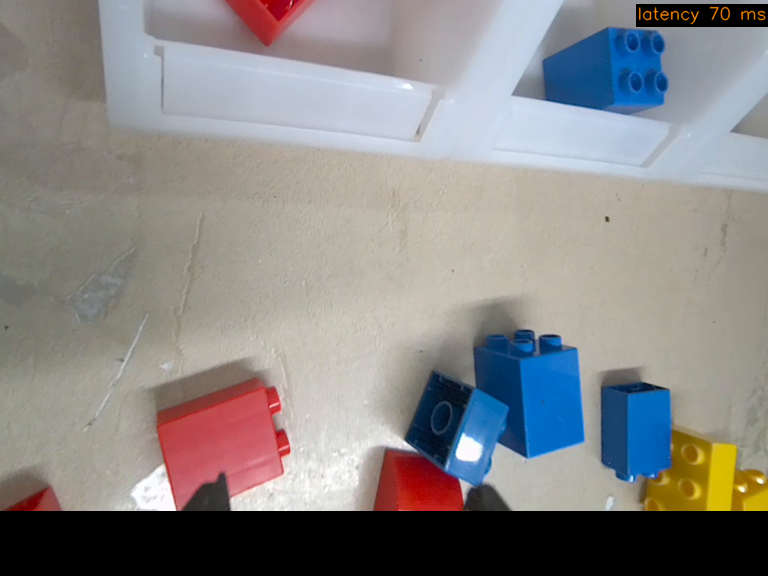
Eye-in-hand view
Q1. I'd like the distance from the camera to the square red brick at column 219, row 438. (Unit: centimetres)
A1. Approx. 16.7 cm.

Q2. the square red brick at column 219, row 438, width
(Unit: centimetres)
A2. Approx. 3.9 cm.

